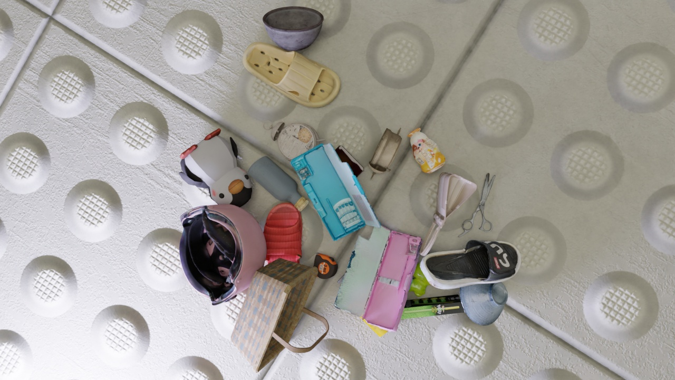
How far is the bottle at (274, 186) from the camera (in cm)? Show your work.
Opposite edges: (253, 162), (306, 206)
True span across the view ≈ 16.9 cm
Span in pixels = √((306 − 253)² + (206 − 162)²) = 69 px
Focal length ≈ 480 px
Distance = focal length × true span ÷ span in pixels = 480 × 16.9 ÷ 69 = 117.6 cm
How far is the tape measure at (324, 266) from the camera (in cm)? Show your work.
Opposite edges: (325, 254), (325, 279)
True span across the view ≈ 6.2 cm
Span in pixels = 279 − 254 = 25 px
Distance = focal length × true span ÷ span in pixels = 480 × 6.2 ÷ 25 = 119.0 cm
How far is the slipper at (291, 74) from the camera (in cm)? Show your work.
Opposite edges: (245, 50), (336, 97)
True span across the view ≈ 25.1 cm
Span in pixels = √((336 − 245)² + (97 − 50)²) = 102 px
Distance = focal length × true span ÷ span in pixels = 480 × 25.1 ÷ 102 = 118.1 cm
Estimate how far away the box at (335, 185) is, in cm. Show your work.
Opposite edges: (311, 148), (355, 231)
True span across the view ≈ 22.4 cm
Span in pixels = √((355 − 311)² + (231 − 148)²) = 94 px
Distance = focal length × true span ÷ span in pixels = 480 × 22.4 ÷ 94 = 114.4 cm
